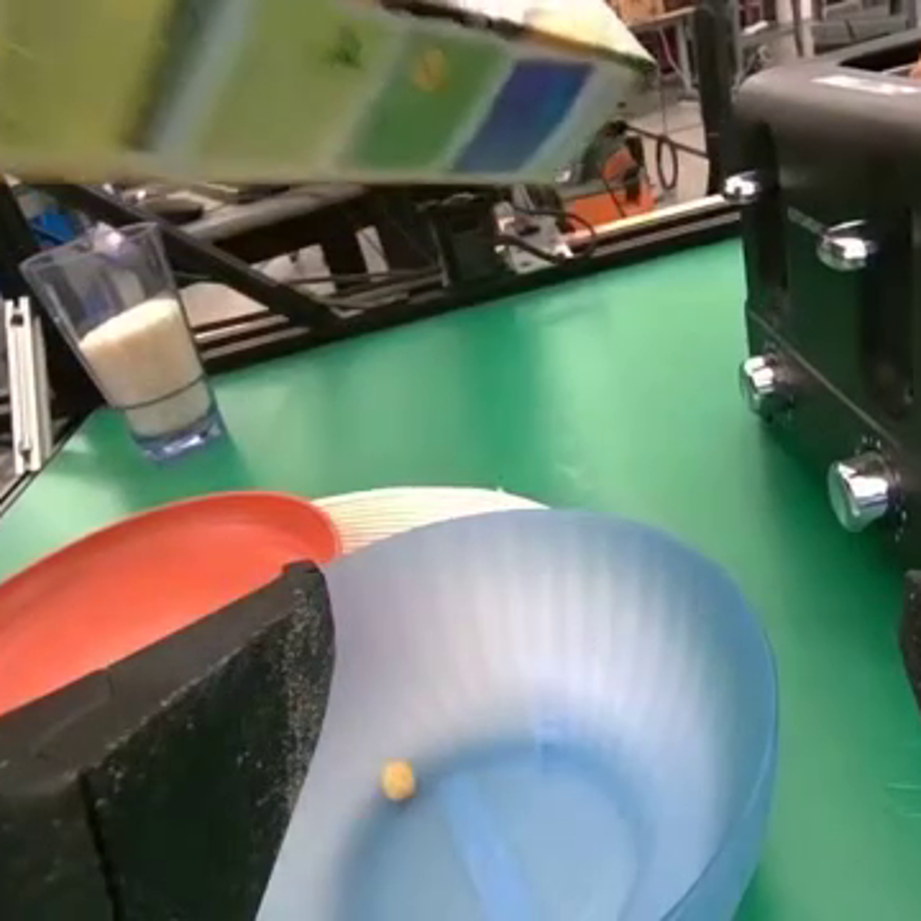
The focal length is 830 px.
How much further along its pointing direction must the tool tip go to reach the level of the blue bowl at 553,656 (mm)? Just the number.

142

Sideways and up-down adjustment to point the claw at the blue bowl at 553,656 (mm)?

left: 4 and down: 102

